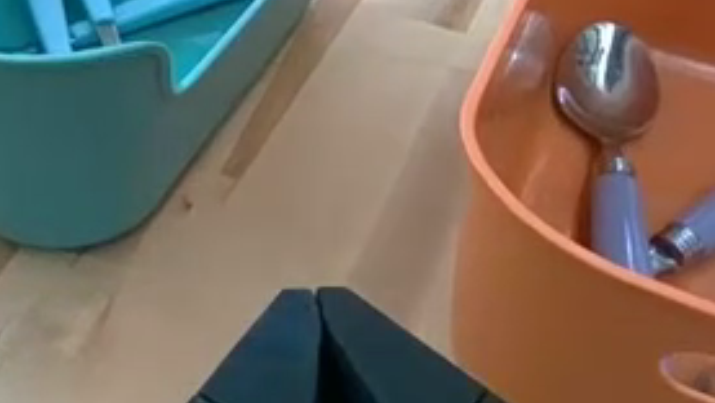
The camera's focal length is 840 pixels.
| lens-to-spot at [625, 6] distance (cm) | 31.1 |
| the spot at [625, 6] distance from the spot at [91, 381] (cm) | 22.5 |
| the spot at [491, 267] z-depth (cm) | 16.9 |
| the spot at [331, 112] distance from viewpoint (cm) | 28.7 |
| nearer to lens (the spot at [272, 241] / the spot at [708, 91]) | spot at [272, 241] |
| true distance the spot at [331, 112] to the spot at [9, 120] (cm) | 12.8 |
